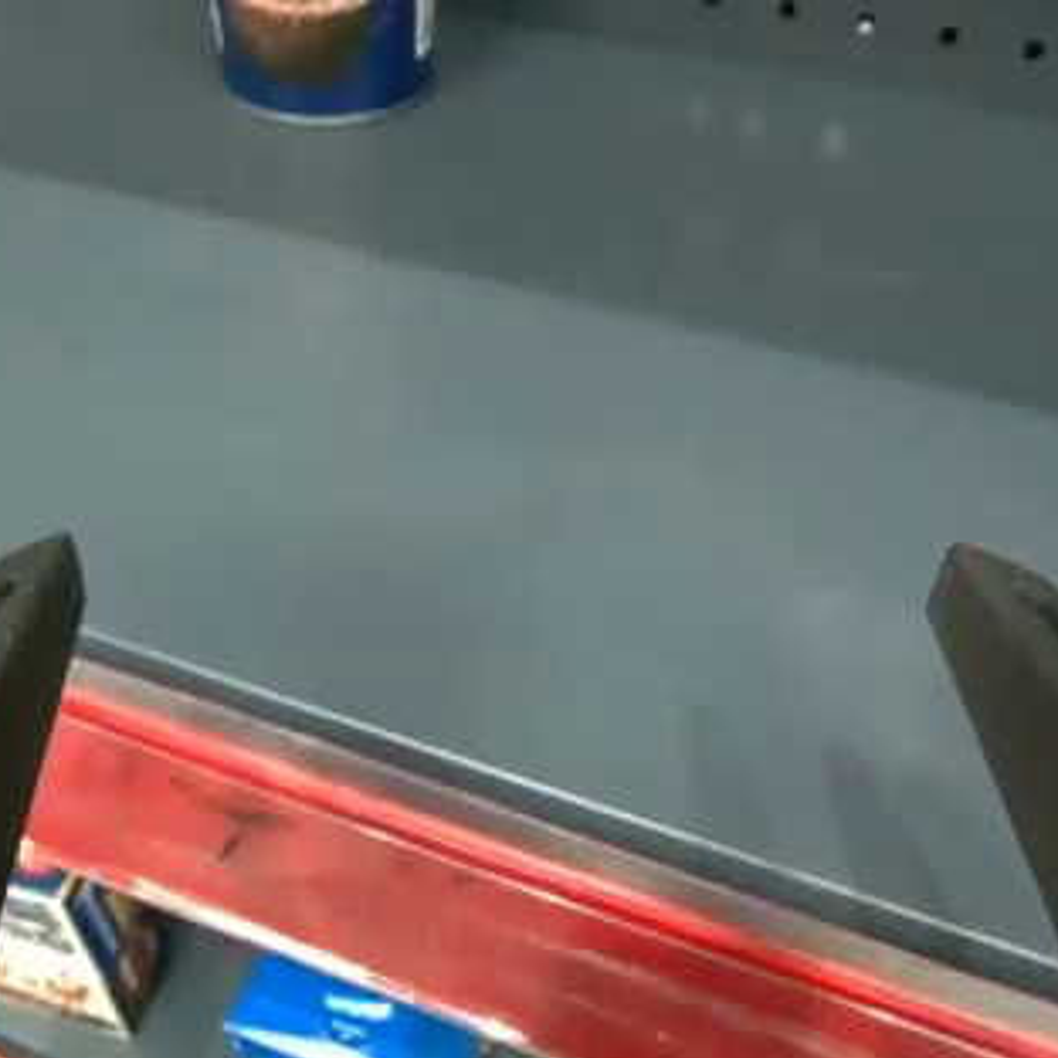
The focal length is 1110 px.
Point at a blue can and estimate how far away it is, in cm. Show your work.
Position in the image: (323, 55)
Edge pixels: (222, 62), (428, 62)
Apparent span = 428 - 222 = 206 px
Real span ≈ 5.7 cm
Depth = focal length · real span / apparent span = 1110 · 5.7 / 206 = 30.7 cm
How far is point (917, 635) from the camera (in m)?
0.20
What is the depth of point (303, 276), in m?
0.26
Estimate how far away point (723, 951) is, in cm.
16.4
